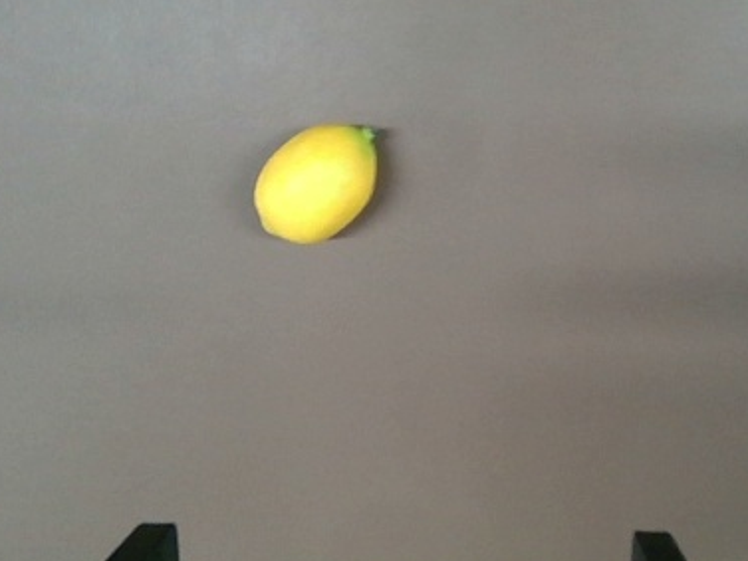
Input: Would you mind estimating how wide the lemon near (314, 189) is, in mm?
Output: 72 mm
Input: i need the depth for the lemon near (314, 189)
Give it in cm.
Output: 46.1 cm
